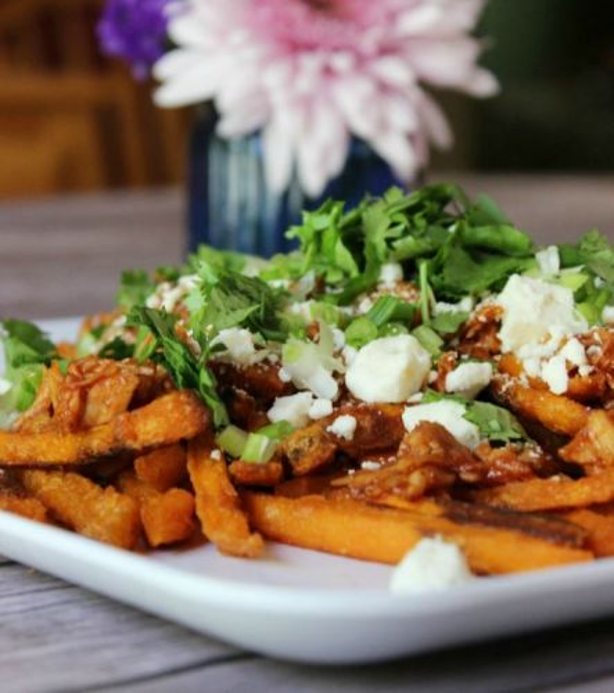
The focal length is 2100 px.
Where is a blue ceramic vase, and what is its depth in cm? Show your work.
Position in the image: (250, 200)
Edge pixels: (189, 197), (402, 183)
Span in the image = √((402 - 189)² + (197 - 183)²) = 213 px
Real span ≈ 7.8 cm
Distance from the camera = focal length × real span / span in the image = 2100 × 7.8 / 213 = 76.9 cm
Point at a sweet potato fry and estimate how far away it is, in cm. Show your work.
Position in the image: (398, 532)
Edge pixels: (248, 513), (589, 557)
Span in the image = √((589 - 248)² + (557 - 513)²) = 344 px
Real span ≈ 7.3 cm
Distance from the camera = focal length × real span / span in the image = 2100 × 7.3 / 344 = 44.6 cm
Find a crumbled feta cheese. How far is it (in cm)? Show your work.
Position in the image: (535, 312)
Edge pixels: (503, 315), (574, 309)
Span in the image = √((574 - 503)² + (315 - 309)²) = 71 px
Real span ≈ 1.7 cm
Distance from the camera = focal length × real span / span in the image = 2100 × 1.7 / 71 = 50.3 cm
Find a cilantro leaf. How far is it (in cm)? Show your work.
Position in the image: (180, 359)
Edge pixels: (139, 306), (227, 423)
Span in the image = √((227 - 139)² + (423 - 306)²) = 146 px
Real span ≈ 3.4 cm
Distance from the camera = focal length × real span / span in the image = 2100 × 3.4 / 146 = 48.9 cm
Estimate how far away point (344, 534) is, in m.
0.447
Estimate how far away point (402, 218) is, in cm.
55.0
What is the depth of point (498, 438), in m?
0.481
